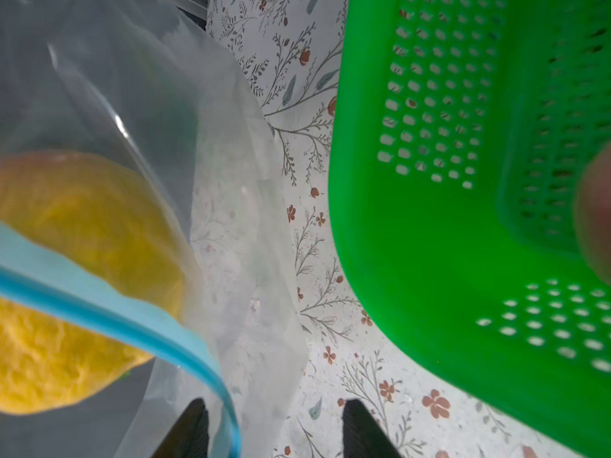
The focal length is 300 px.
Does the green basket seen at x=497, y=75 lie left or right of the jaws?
right
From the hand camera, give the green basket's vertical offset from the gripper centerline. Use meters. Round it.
up by 0.09
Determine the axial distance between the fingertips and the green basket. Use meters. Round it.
0.12
